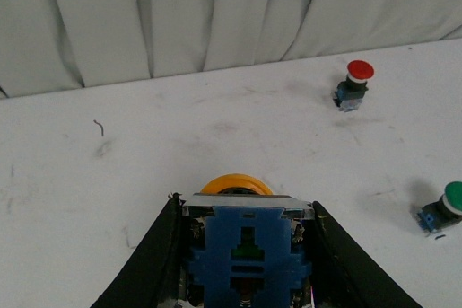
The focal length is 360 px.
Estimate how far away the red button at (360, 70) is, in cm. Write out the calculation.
True span ≈ 3.6 cm
Endpoints: (348, 70), (373, 70)
Apparent span = 373 − 348 = 25 px
Depth = focal length × true span / apparent span = 360 × 3.6 / 25 = 51.8 cm
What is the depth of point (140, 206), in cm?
44.2
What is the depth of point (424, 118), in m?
0.55
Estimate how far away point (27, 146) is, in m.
0.49
